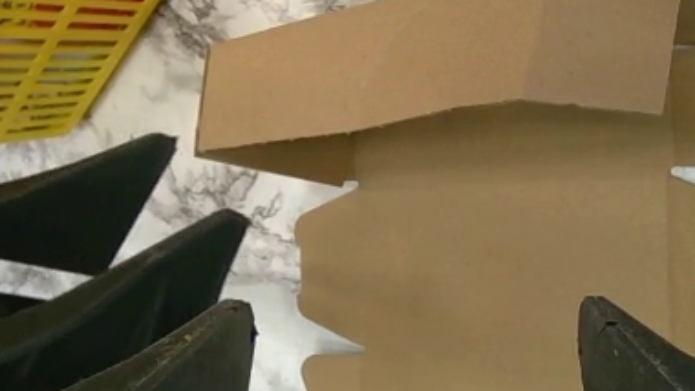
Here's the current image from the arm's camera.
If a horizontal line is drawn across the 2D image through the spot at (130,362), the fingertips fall above it.
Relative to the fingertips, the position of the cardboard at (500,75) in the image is higher.
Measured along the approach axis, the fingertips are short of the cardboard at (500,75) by 0.09 m.
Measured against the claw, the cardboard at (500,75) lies right.
